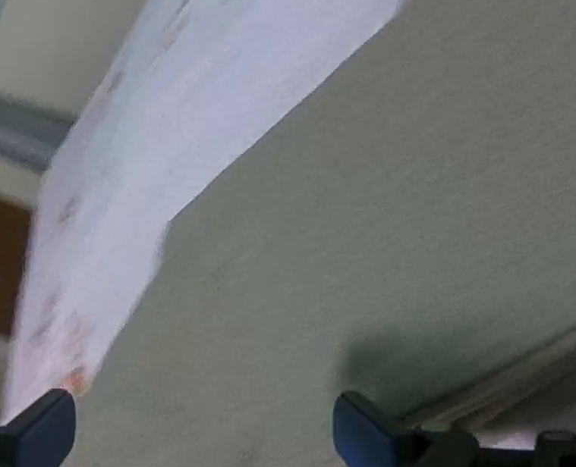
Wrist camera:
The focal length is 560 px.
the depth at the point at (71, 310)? about 676 millimeters
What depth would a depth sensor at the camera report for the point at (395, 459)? about 96 millimeters
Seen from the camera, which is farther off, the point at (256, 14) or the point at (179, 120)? the point at (179, 120)
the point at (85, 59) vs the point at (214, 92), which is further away the point at (85, 59)
